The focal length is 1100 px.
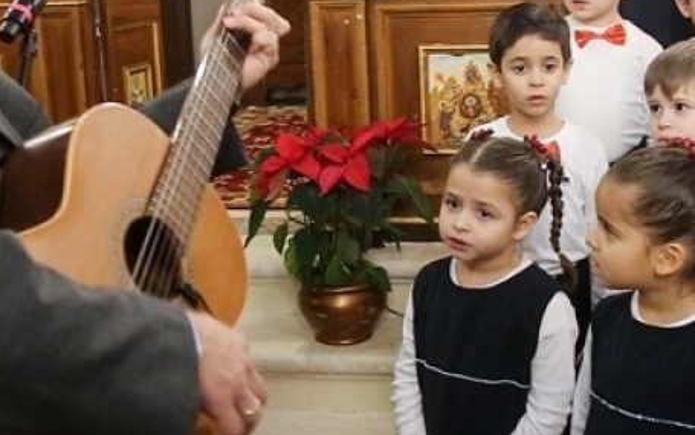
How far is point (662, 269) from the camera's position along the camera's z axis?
1919 millimetres

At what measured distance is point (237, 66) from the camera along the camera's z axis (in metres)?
1.96

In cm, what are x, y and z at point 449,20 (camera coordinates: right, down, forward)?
(45, -87, 477)

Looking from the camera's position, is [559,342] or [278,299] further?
[278,299]

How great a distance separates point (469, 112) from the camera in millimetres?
4786

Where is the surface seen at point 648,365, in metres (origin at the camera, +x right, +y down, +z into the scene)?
(0.54, 0.27, 1.95)

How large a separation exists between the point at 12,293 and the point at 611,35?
2.33 m

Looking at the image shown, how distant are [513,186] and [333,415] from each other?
1667mm

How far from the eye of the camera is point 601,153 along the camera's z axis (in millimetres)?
2774

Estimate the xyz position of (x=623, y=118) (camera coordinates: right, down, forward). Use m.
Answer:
(0.79, -0.28, 3.09)

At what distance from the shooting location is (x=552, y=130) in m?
2.80

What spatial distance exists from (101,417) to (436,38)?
151 inches

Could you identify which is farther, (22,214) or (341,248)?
(341,248)

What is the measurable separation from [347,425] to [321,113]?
5.67 feet

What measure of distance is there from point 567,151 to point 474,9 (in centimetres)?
212

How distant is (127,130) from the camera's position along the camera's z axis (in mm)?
1476

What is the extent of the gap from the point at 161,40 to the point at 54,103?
4.28 ft

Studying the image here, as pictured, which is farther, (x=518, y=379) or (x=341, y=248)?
(x=341, y=248)

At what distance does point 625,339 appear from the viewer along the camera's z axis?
78.9 inches

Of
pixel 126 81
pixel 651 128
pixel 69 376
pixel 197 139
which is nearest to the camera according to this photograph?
pixel 69 376

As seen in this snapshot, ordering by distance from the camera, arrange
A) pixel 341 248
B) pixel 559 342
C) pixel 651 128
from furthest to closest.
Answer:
pixel 341 248 → pixel 651 128 → pixel 559 342

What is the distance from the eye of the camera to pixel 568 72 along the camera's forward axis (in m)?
3.00

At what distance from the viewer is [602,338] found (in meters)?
2.08
